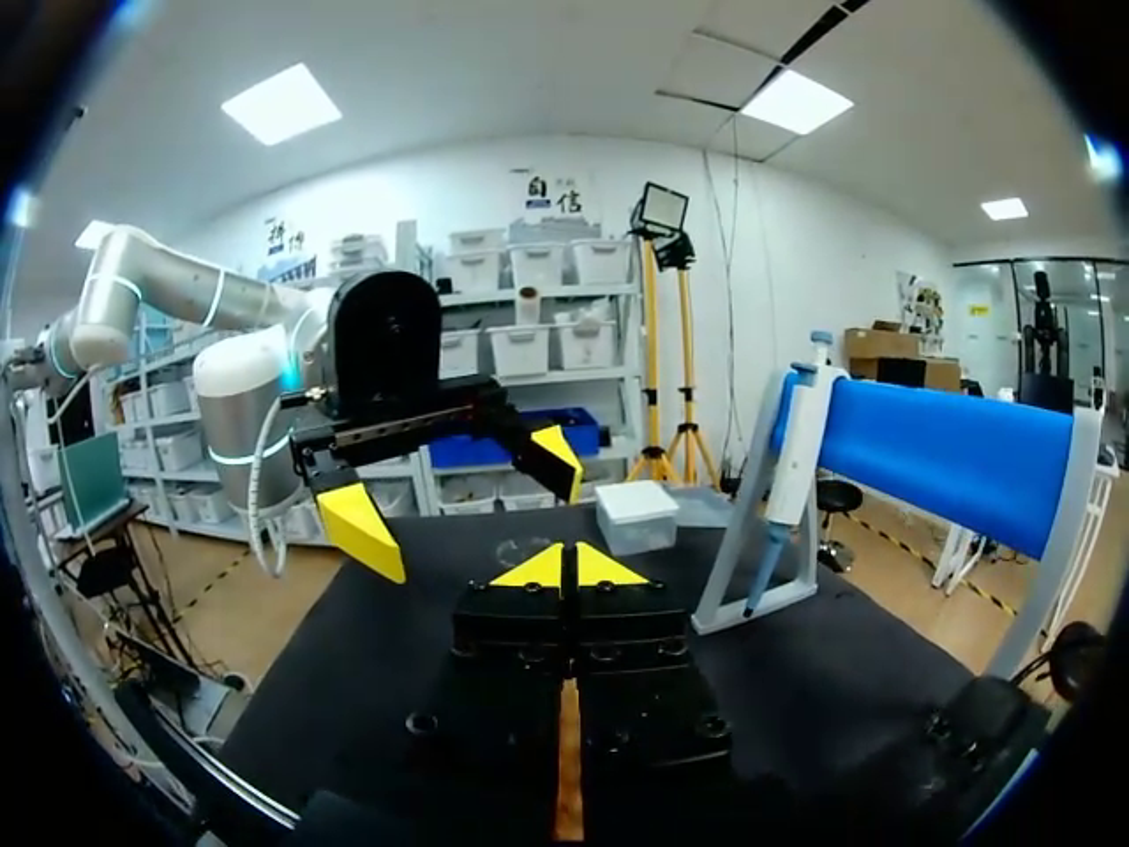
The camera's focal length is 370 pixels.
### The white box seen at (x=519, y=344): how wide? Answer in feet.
roughly 0.8 feet

